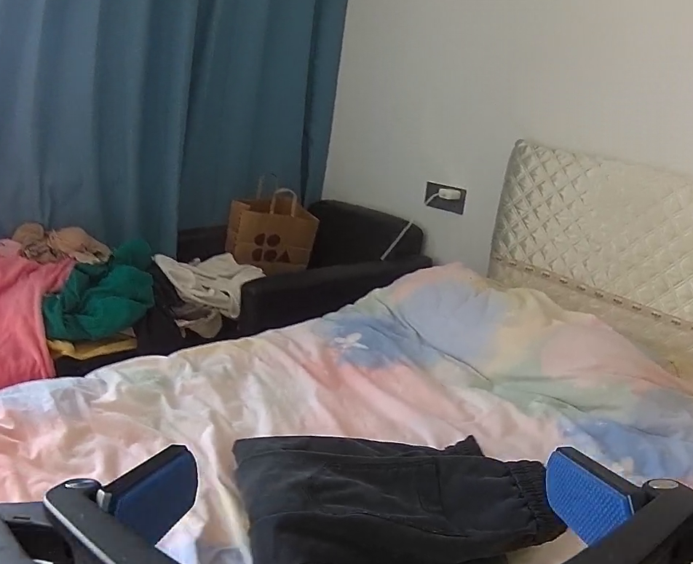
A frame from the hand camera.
the bed at [295, 390] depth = 37.0in
the dark shorts at [390, 514] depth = 22.3in
depth reading for the spot at [463, 390] = 38.8in
the spot at [536, 422] vs the spot at [198, 315] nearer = the spot at [536, 422]
deeper of the spot at [585, 88] and the spot at [690, 315] = the spot at [585, 88]
measured depth of the spot at [369, 533] = 20.1in
